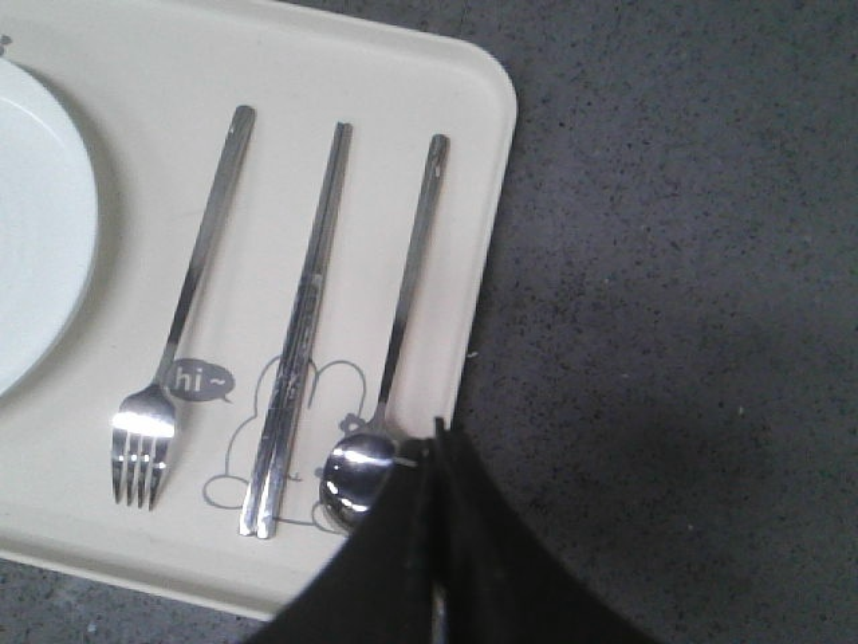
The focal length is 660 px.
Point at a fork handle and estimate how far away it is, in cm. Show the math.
Location: (224, 181)
Edge pixels: (163, 386), (247, 106)
Span in pixels = sqrt((247 - 163)^2 + (386 - 106)^2) = 292 px
True span: about 13.5 cm
Distance from the camera = focal length * true span / span in pixels = 660 * 13.5 / 292 = 30.5 cm
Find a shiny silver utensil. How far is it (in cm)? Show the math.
Location: (258, 519)
Edge pixels: (254, 534), (347, 125)
Span in pixels = sqrt((347 - 254)^2 + (534 - 125)^2) = 419 px
True span: about 18.8 cm
Distance from the camera = focal length * true span / span in pixels = 660 * 18.8 / 419 = 29.6 cm
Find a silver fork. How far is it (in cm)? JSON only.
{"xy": [144, 421], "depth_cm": 27.5}
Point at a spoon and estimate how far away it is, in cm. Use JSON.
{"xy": [358, 463], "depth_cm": 27.6}
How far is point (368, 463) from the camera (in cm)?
27.6
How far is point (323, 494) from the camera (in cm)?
27.9
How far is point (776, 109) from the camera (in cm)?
32.2
